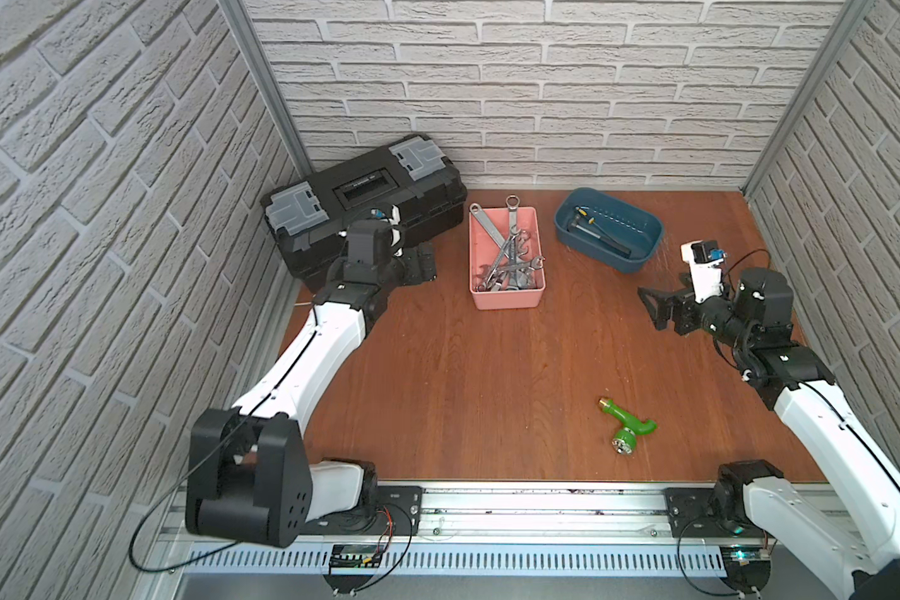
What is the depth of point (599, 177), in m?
1.25
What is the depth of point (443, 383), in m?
0.90
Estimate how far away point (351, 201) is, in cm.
95.8
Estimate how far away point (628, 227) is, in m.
1.14
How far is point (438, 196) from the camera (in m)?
1.01
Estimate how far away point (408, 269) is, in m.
0.78
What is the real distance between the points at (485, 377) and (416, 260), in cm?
29.6
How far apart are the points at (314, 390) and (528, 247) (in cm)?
66.4
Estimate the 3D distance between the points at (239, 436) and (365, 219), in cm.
55.0
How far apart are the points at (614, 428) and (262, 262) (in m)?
0.82
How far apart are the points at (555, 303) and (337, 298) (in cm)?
54.4
